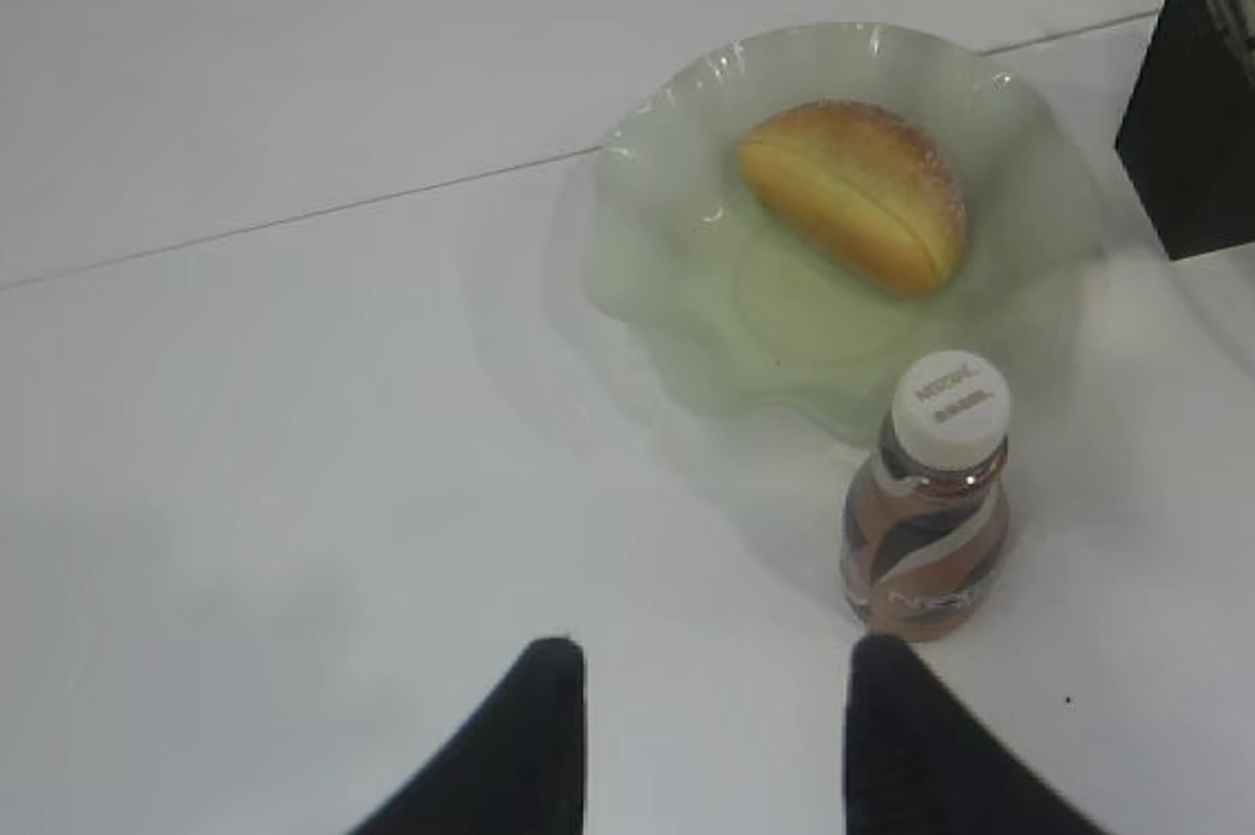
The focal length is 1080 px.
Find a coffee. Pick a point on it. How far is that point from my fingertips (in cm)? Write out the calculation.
Where the fingertips would meet: at (714, 715), depth ≈ 12.0 cm
Coffee: at (931, 500), depth ≈ 32.5 cm
Forward = object depth - fingertip depth = 32.5 - 12.0 = 20.5 cm
Right of the fingertips ≈ 6.9 cm
Down from the fingertips ≈ -1.0 cm
Straight-line distance = √(forward² + right² + down²) = √(20.5² + 6.9² + (-1.0)²) = 21.7 cm
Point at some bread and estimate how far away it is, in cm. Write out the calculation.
Pixel: (853, 188)
Edge pixels: (768, 118), (964, 258)
Apparent span = √((964 - 768)² + (258 - 118)²) = 241 px
Real span ≈ 11.1 cm
Depth = focal length × real span / apparent span = 1080 × 11.1 / 241 = 49.7 cm
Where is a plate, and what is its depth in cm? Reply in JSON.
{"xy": [648, 266], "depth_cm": 49.3}
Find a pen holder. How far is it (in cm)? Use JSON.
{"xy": [1245, 138], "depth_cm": 42.9}
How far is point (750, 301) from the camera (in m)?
0.514
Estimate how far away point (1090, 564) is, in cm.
44.4
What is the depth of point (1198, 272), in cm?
49.9
